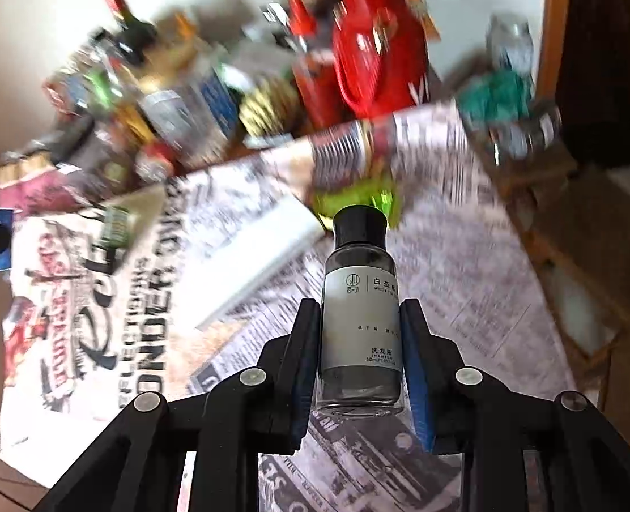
Comparing the cloth at pixel (479,281) and the white box at pixel (252,259), the smaller distance from the camera belongs to the cloth.
The distance of the white box at pixel (252,259) from the spot at (370,447) is about 19 centimeters.
The camera sees the small green bottle at pixel (119,222) at a depth of 41 centimeters.
The range from the camera to the spot at (370,447) is 24 centimeters.
Along the camera's viewing axis, the spot at (576,121) is 121 centimeters out.
